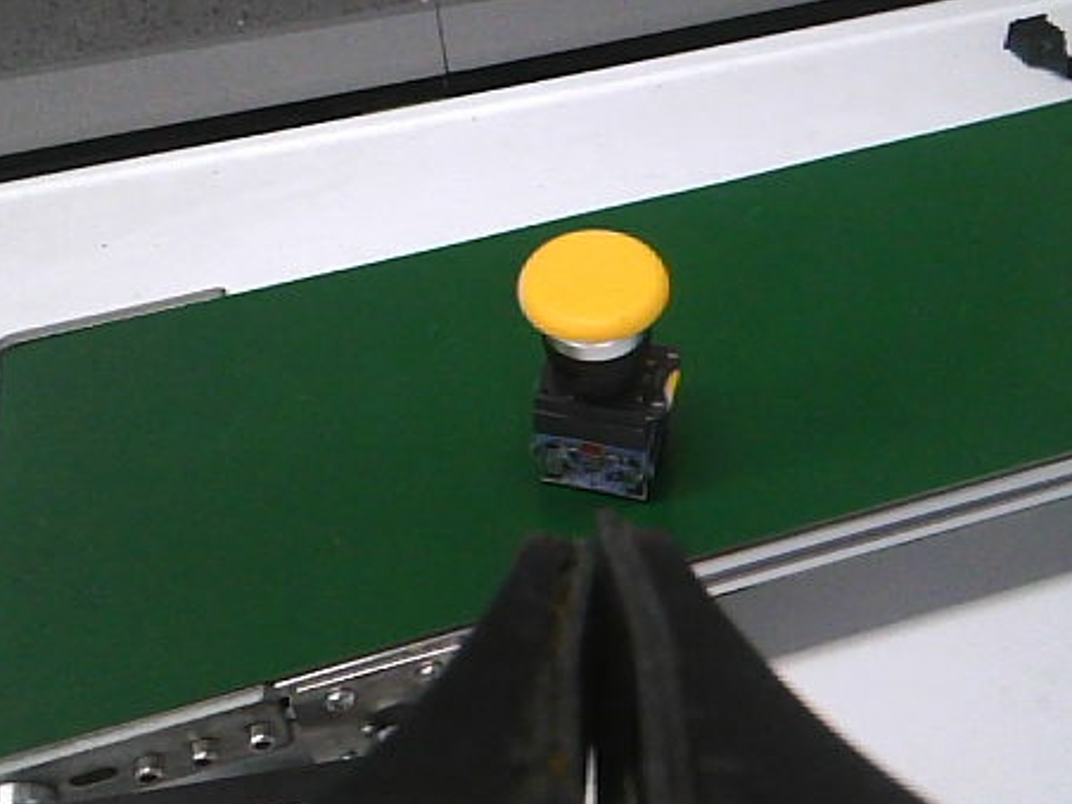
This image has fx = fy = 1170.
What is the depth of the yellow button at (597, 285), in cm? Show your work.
Real span: about 3.7 cm
Opposite edges: (518, 285), (667, 285)
Span in the image = 667 - 518 = 149 px
Depth = focal length * real span / span in the image = 1170 * 3.7 / 149 = 29.1 cm
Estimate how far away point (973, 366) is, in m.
0.369
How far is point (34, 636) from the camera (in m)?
0.319
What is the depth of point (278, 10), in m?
0.535
